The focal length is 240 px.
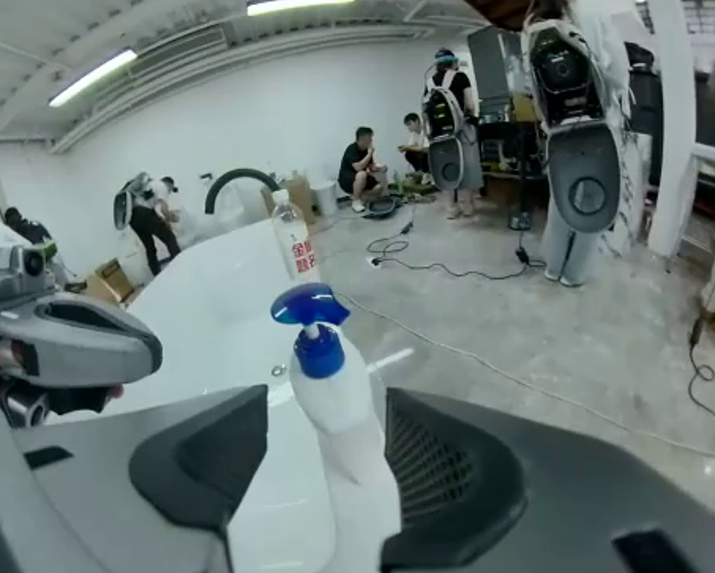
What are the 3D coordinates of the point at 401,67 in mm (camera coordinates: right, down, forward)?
(836, -3626, 3094)

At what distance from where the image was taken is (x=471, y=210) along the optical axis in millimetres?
2297

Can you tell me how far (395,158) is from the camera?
3.743 metres

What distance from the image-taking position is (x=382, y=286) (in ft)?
5.082

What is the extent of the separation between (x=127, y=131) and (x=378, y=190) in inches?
159.32

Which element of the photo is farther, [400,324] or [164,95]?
[164,95]

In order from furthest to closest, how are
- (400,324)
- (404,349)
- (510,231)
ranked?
(510,231)
(400,324)
(404,349)

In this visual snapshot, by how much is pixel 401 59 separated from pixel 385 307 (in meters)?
4.276

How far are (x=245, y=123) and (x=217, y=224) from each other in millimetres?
1604

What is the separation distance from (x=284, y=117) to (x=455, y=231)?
2980 millimetres

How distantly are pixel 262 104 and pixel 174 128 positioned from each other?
1.405 metres

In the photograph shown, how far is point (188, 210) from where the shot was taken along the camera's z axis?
3.077 m

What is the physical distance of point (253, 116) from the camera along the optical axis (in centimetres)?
284.7

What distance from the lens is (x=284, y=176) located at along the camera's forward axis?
3.207 m

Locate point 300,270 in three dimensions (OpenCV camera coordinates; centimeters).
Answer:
(-11.4, -3.2, 46.9)

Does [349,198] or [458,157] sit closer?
[458,157]

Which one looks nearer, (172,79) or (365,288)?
(365,288)

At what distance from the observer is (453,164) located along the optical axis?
6.161 ft

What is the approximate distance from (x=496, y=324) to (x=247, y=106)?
13.139ft

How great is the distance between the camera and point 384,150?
3.636 metres

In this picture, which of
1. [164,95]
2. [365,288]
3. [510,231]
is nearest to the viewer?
[365,288]

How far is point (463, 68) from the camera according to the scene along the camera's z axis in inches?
129.52

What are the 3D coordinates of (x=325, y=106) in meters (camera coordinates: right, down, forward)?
(-0.429, -2.766, 3.094)
